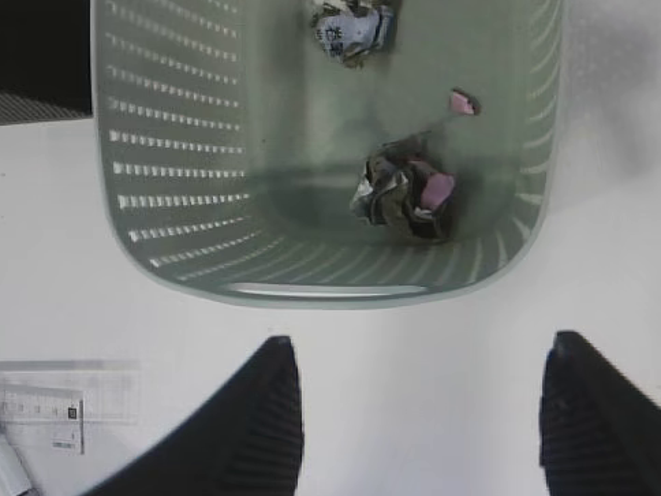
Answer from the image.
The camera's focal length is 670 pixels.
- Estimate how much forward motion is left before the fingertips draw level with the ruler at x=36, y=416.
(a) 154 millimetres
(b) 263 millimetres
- (a)
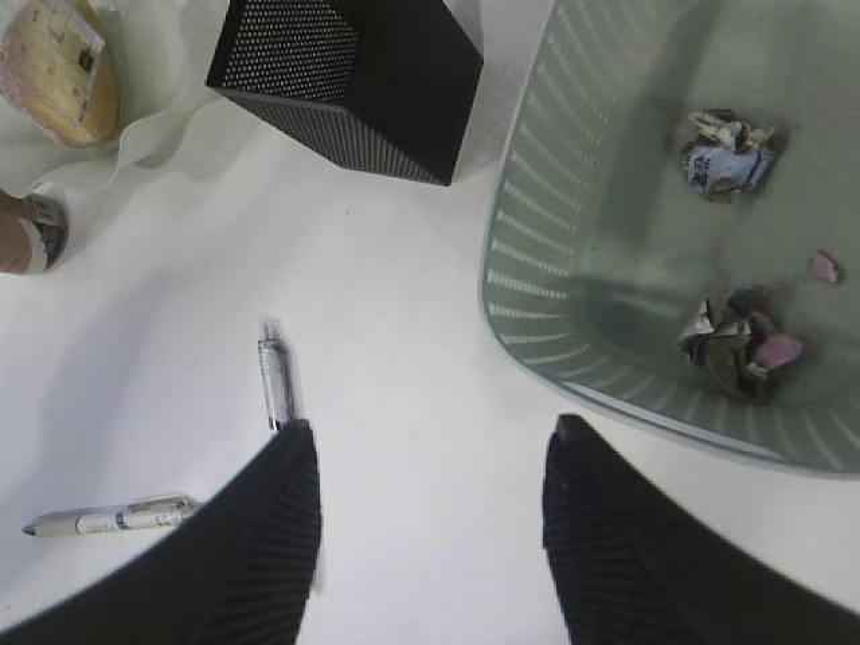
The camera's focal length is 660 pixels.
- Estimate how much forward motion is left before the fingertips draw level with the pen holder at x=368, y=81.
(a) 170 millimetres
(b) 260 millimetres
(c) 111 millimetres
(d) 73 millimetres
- (a)
